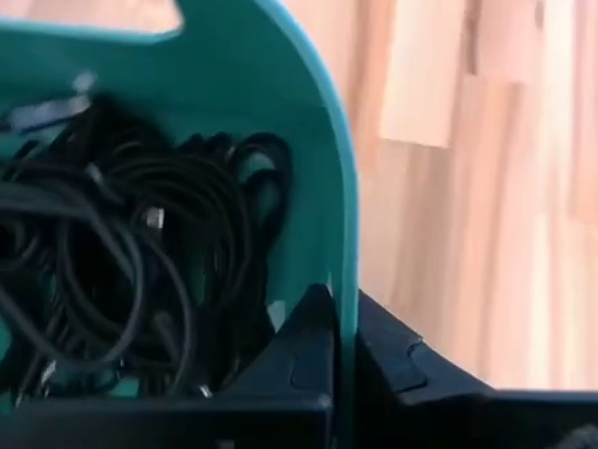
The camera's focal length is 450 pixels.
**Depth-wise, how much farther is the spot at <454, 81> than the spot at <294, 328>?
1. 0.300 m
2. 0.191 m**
2.

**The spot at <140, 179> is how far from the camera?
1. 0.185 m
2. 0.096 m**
1.

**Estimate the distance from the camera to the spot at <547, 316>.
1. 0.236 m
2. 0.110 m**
1.

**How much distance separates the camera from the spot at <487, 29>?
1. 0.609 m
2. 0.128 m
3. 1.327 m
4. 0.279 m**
4.

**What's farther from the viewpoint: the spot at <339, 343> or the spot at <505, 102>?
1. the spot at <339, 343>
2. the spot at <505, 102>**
2.

